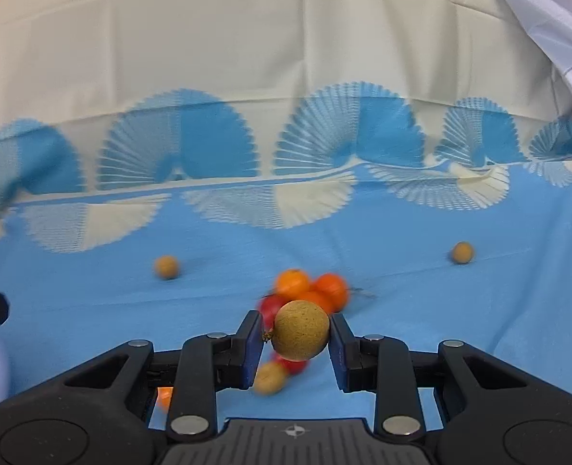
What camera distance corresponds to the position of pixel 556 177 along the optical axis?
1.729 ft

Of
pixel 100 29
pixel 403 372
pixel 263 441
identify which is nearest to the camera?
pixel 263 441

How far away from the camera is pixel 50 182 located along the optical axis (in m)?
0.516

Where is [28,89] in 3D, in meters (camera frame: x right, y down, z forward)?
(-0.434, -0.240, 0.455)

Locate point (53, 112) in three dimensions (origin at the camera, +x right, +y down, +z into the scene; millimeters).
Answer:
(-383, -197, 477)

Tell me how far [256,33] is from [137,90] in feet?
0.684

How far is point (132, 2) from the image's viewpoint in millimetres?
451

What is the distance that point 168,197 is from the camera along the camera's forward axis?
53.1 centimetres

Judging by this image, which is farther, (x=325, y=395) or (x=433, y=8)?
(x=433, y=8)

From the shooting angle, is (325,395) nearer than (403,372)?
No

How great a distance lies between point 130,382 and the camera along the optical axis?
0.070 m

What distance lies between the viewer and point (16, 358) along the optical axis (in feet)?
0.918

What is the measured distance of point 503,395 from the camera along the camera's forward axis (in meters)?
0.059

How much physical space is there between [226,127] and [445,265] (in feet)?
1.256

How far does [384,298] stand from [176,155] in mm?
391

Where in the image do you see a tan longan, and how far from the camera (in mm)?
(301,330), 128 mm

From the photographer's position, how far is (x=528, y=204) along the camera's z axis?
18.81 inches

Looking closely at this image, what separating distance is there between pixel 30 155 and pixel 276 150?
16.69 inches
